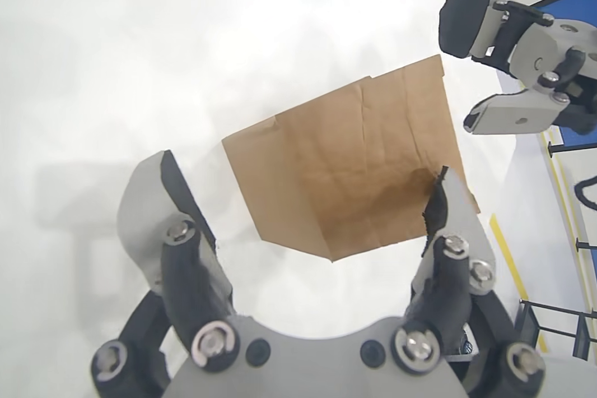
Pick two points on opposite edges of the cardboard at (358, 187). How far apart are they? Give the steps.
Physical size ~ 7.8 cm
Opposite edges: (329, 93), (377, 247)
Size in pixels = sqrt((377 - 329)**2 + (247 - 93)**2) = 161 px
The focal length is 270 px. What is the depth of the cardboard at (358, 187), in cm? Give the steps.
Depth = focal length * physical size / size in pixels = 270 * 7.8 / 161 = 13.1 cm
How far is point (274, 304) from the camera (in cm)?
19.8
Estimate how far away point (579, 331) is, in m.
1.654
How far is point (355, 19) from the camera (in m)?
0.282
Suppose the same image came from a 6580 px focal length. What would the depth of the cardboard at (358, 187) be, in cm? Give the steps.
Depth = focal length * physical size / size in pixels = 6580 * 7.8 / 161 = 318.8 cm
